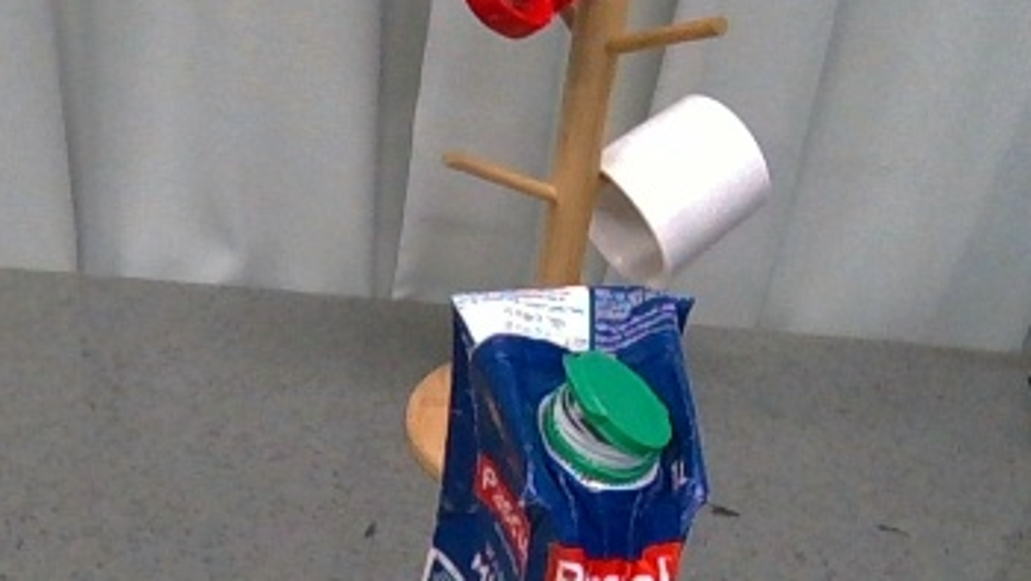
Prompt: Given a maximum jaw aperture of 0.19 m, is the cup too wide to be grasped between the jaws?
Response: no

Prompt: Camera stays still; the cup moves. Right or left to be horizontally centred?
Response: left

